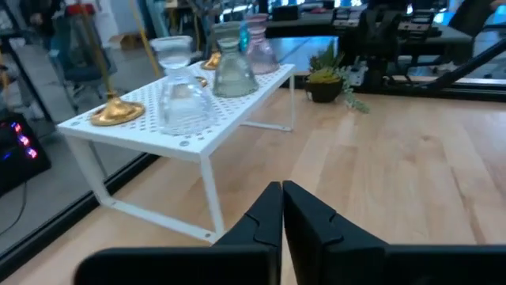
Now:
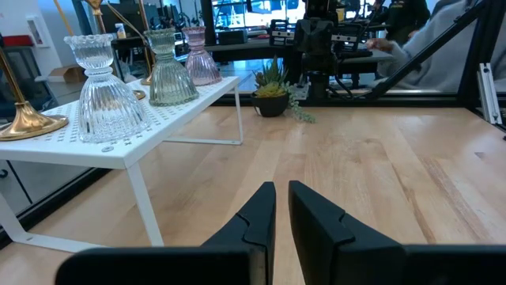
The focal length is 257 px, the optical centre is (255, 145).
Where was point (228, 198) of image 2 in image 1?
hidden
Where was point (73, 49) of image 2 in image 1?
[158, 51]
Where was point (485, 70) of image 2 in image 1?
out of view
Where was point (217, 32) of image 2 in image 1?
[269, 4]
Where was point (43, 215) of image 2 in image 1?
[121, 184]
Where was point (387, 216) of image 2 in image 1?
[439, 224]
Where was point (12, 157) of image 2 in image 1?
[105, 140]
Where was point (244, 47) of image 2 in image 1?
[298, 24]
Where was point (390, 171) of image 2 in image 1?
[448, 175]
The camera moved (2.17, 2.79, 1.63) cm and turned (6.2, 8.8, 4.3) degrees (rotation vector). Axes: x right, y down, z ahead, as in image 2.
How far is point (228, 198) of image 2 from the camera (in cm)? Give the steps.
Same point in image 1: hidden, so can't triangulate
Estimated depth ~ 37.1 cm
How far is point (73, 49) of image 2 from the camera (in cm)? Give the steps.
Same point in image 1: (158, 51)
Lens distortion: small
Corrected for the turn = (158, 51) rotated by (-6.2, -8.8, -4.3) degrees = (108, 85)
Shift in y = 85 - 49 = 36 px
Pixels from centre = 85 - 145 = -60 px
Depth = (focal length * move down - pixels from centre * move ahead) / shift = (257 * 2.79 - (-60) * 1.63) / 36 = (717.03 - (-97.8)) / 36 = 814.83 / 36 = 22.6 cm
